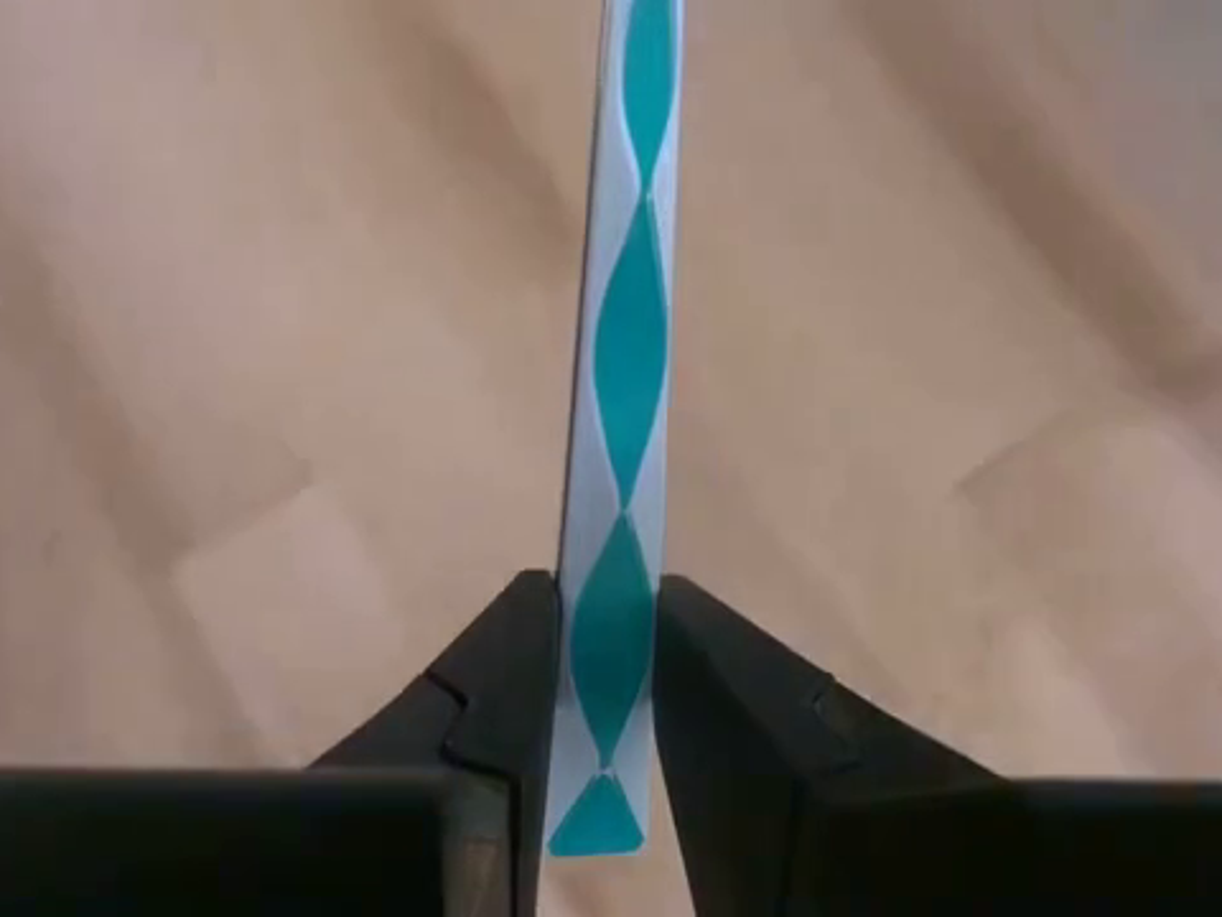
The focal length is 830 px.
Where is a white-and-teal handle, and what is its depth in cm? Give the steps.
Pixel: (599, 801)
Edge pixels: (571, 425), (665, 430)
Size in pixels = √((665 - 571)² + (430 - 425)²) = 94 px
True size ≈ 1.1 cm
Depth = focal length · true size / size in pixels = 830 · 1.1 / 94 = 9.7 cm
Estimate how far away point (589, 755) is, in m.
0.095
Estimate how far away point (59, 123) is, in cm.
21.7
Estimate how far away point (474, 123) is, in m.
0.227
